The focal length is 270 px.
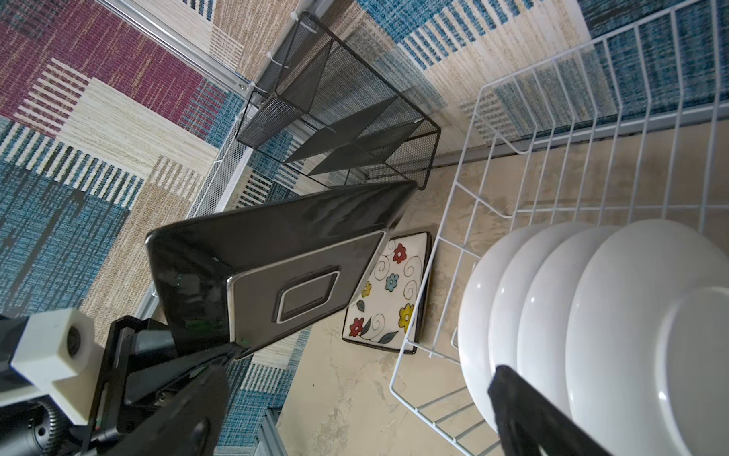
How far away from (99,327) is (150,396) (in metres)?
0.56

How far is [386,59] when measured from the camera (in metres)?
0.47

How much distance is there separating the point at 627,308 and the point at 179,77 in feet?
2.83

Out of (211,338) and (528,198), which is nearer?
(211,338)

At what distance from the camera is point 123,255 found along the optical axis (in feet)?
1.98

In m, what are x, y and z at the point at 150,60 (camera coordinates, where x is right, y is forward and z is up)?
(-0.489, 0.611, 0.356)

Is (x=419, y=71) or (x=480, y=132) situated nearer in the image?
(x=419, y=71)

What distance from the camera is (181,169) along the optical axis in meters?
0.66

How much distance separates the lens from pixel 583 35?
327mm

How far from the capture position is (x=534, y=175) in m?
0.45

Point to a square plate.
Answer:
(291, 240)

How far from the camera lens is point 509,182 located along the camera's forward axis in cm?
48.3

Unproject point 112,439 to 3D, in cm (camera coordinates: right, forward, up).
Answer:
(-19.6, 20.6, -15.4)

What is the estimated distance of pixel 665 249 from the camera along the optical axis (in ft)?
0.64

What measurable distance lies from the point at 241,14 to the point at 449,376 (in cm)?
67.9

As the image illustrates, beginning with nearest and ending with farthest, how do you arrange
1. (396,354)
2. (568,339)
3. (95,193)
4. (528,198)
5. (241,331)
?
(568,339), (241,331), (528,198), (396,354), (95,193)

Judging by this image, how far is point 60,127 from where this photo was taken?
1.757ft

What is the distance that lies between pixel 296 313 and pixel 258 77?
51.2cm
